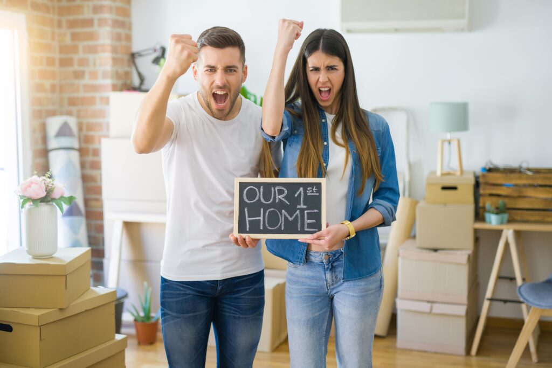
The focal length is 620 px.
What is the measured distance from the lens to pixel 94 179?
438 cm

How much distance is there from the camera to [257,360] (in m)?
3.53

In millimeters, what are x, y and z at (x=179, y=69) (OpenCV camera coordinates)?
(-268, -320, 1725)

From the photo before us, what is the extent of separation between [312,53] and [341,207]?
1.58 ft

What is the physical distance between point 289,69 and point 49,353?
8.52 ft

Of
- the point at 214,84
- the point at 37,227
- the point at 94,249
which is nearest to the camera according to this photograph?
the point at 214,84

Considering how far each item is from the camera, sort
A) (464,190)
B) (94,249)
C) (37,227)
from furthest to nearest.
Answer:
(94,249), (464,190), (37,227)

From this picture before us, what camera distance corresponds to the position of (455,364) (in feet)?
11.5

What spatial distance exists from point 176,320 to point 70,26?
3079mm

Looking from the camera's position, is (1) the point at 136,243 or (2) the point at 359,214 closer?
(2) the point at 359,214

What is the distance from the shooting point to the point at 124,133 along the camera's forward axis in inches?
158

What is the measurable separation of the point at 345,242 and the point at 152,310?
255 cm

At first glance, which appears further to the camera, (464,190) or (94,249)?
(94,249)

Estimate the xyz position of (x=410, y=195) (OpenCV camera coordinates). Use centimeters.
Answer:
(92, 8, 422)

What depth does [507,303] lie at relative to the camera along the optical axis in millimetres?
4117

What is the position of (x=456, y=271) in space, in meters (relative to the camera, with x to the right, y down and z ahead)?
(1.05, 0.51, 3.59)

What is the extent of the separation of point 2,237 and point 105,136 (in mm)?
952

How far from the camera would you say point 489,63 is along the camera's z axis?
4016 millimetres

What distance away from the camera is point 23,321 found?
2.39m

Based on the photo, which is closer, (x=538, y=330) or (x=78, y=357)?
(x=78, y=357)

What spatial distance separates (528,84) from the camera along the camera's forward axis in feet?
13.0

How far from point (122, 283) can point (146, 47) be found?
171cm

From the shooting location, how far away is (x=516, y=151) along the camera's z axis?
13.1 ft
